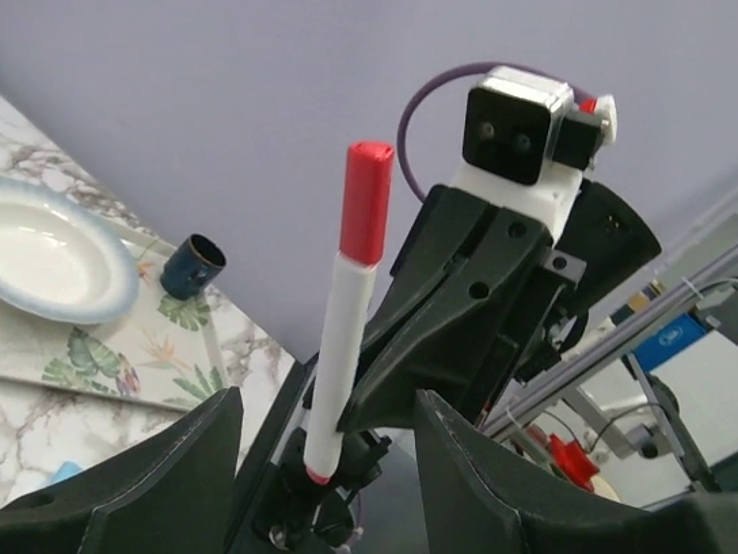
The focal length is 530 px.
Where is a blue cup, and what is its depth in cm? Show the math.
Location: (197, 264)
Endpoints: (167, 292), (214, 245)
Apparent size = sqrt((214 - 167)^2 + (292 - 245)^2) = 66 px
Real size: about 9.4 cm
Depth = focal length * real size / apparent size = 530 * 9.4 / 66 = 75.5 cm
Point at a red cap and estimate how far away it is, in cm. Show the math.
Location: (368, 159)
Endpoints: (358, 263), (372, 142)
Apparent size = sqrt((372 - 358)^2 + (263 - 142)^2) = 122 px
Real size: about 3.1 cm
Depth = focal length * real size / apparent size = 530 * 3.1 / 122 = 13.5 cm
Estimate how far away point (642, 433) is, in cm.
87.2
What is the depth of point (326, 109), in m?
0.780
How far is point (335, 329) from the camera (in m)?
0.157
